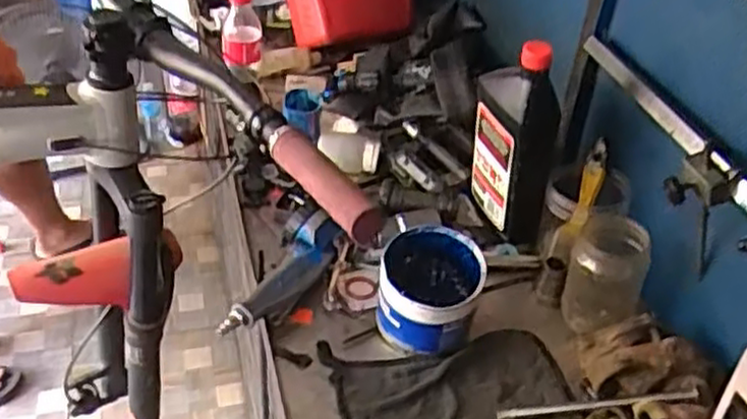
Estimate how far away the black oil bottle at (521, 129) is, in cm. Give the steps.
Opposite edges: (527, 40), (514, 244)
Physical size ≈ 22.8 cm
Size in the image = √((527 - 514)² + (244 - 40)²) = 204 px
Focal length ≈ 760 px
Distance = focal length × physical size / size in the image = 760 × 22.8 / 204 = 84.9 cm
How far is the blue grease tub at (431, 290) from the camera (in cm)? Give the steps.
Opposite edges: (431, 225), (431, 355)
Physical size ≈ 12.9 cm
Size in the image = 355 - 225 = 130 px
Distance = focal length × physical size / size in the image = 760 × 12.9 / 130 = 75.4 cm
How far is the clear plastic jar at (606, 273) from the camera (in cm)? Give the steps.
Opposite edges: (612, 213), (585, 333)
Physical size ≈ 12.5 cm
Size in the image = √((612 - 585)² + (333 - 213)²) = 123 px
Distance = focal length × physical size / size in the image = 760 × 12.5 / 123 = 77.2 cm
